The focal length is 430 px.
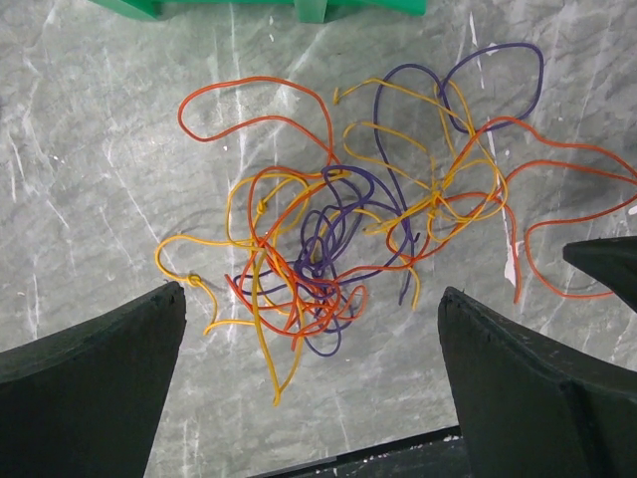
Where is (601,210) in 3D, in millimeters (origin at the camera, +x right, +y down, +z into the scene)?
(184, -18, 272)

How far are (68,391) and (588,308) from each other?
1.043 ft

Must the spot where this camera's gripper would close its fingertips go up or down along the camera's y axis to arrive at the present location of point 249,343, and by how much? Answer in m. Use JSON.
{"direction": "down", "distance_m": 0.054}

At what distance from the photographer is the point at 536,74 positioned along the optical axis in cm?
24.7

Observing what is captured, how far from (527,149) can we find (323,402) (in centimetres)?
22.1

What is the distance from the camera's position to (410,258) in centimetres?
28.0

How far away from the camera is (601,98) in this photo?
0.824ft

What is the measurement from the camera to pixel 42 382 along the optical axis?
7.5 cm

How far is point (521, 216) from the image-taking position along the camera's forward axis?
0.895 ft

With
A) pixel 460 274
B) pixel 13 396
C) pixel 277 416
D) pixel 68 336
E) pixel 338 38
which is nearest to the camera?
pixel 13 396

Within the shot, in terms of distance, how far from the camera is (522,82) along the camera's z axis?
24.8cm

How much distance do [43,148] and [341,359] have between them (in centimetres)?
23.2

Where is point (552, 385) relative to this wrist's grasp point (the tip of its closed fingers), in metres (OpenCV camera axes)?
(0.042, 0.007, -0.078)

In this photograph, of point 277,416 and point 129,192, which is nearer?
point 129,192

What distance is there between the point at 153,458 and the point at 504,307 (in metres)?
0.284

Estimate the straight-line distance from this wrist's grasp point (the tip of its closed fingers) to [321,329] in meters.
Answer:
0.149

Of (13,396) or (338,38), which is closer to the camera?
(13,396)

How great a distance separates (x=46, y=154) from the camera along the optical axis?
0.258m

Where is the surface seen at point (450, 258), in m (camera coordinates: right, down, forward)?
(0.087, 0.013, 0.281)

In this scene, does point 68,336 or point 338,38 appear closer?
point 68,336

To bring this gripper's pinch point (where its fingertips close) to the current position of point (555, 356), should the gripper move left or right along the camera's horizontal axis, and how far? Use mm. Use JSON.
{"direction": "right", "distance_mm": 50}

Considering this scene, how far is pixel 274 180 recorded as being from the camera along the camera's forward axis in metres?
0.264

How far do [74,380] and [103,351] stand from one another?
11 mm

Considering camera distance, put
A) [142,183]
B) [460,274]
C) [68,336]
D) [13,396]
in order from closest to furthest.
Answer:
[13,396]
[68,336]
[142,183]
[460,274]

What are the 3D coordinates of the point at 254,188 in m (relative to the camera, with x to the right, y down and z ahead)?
(-0.039, -0.031, 0.265)

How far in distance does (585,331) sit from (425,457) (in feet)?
0.502

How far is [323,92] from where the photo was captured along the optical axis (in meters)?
0.249
